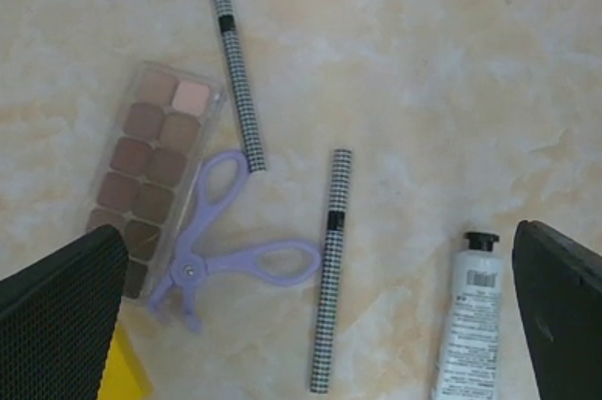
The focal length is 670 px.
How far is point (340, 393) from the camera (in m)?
0.348
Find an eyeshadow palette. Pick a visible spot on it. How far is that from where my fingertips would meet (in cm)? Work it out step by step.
Where the fingertips would meet: pixel (318, 239), depth ≈ 14.9 cm
Eyeshadow palette: pixel (172, 104), depth ≈ 37.9 cm
Ahead = object depth − fingertip depth = 37.9 − 14.9 = 23.0 cm
Right of the fingertips ≈ -8.2 cm
Down from the fingertips ≈ -4.6 cm
Total distance = √(ahead² + right² + down²) = √(23.0² + (-8.2)² + (-4.6)²) = 24.8 cm
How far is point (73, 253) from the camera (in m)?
0.121
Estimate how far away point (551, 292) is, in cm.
12.3
